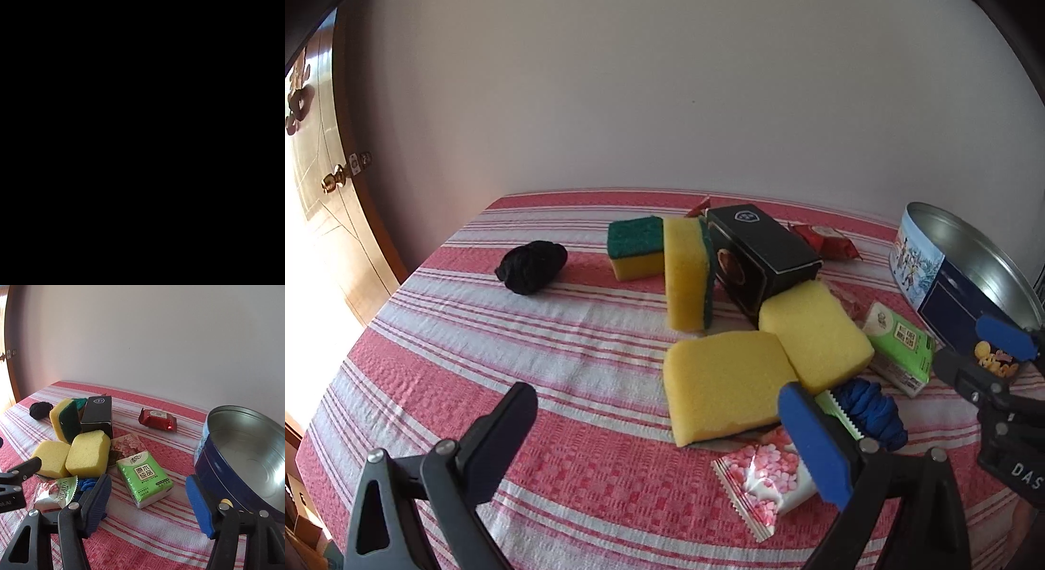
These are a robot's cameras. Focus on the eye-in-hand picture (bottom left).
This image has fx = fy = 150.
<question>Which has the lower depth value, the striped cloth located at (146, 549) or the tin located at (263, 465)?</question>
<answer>Going with the striped cloth.</answer>
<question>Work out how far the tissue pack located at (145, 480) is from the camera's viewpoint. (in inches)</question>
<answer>Around 6.3 inches.</answer>
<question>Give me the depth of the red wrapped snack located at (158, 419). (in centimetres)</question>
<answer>Roughly 26.4 centimetres from the viewpoint.</answer>
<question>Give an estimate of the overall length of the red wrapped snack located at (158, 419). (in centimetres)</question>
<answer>Approximately 7.3 centimetres.</answer>
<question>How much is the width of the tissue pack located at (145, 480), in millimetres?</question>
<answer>Something like 47 millimetres.</answer>
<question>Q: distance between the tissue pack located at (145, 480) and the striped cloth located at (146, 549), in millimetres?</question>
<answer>Around 78 millimetres, point to point.</answer>
